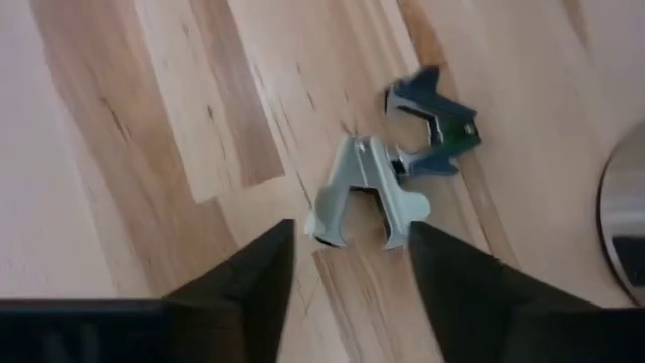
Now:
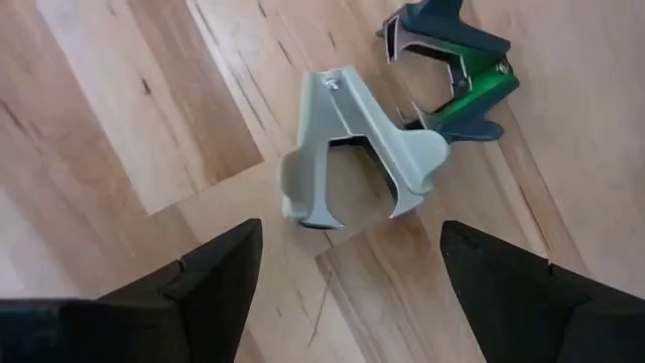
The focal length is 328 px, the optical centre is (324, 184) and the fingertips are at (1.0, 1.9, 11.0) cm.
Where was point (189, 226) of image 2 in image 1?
[223, 214]
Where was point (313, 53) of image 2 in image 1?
[331, 103]
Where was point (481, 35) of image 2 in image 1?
[453, 105]
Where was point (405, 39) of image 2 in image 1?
[396, 101]
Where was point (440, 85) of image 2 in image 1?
[420, 135]
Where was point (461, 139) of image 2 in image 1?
[432, 174]
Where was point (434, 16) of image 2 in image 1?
[419, 88]
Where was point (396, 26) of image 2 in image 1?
[391, 92]
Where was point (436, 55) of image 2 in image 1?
[419, 114]
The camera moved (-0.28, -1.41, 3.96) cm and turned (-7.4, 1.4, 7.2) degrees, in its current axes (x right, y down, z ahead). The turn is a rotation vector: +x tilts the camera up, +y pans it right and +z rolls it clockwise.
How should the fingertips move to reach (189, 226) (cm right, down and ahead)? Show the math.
Match in image 1: (223, 214)
Lens distortion: small
Corrected for the turn = (223, 214) rotated by (7.4, -1.4, -7.2) degrees = (217, 185)
Parallax in y = 185 - 226 = -41 px
Pixels from centre = 185 - 184 = 1 px
Depth = (focal length · move down - pixels from centre · move ahead) / parallax = (328 · (-1.41) - 1 · 3.96) / (-41) = (-462.48 - 3.96) / (-41) = -466.44 / (-41) = 11.4 cm
Right of the camera = (x - centre x) · depth / focal length = (189 - 324) · 11.4 / 328 = -4.7 cm
Down from the camera = (y - centre y) · depth / focal length = (226 - 184) · 11.4 / 328 = 1.5 cm
Offset = (right, down, depth) - fingertips = (-4.7, 1.5, 11.4) - (1.0, 1.9, 11.0) = (-5.7, -0.4, 0.4) cm
If I closed now, would that point be between the fingertips? no
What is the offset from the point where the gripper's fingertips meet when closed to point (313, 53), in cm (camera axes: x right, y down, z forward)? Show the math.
Match in image 1: (331, 103)
Lens distortion: small
Corrected for the turn = (331, 103) rotated by (7.4, -1.4, -7.2) degrees = (310, 57)
Parallax in y = 57 - 53 = 4 px, too small to triangulate
Depth ≈ 12.5 cm
Right of the camera = (x - centre x) · depth / focal length = (313 - 324) · 12.5 / 328 = -0.4 cm
Down from the camera = (y - centre y) · depth / focal length = (53 - 184) · 12.5 / 328 = -5.0 cm
Offset = (right, down, depth) - fingertips = (-0.4, -5.0, 12.5) - (1.0, 1.9, 11.0) = (-1.4, -6.9, 1.5) cm
If I closed now, would that point be between the fingertips? no
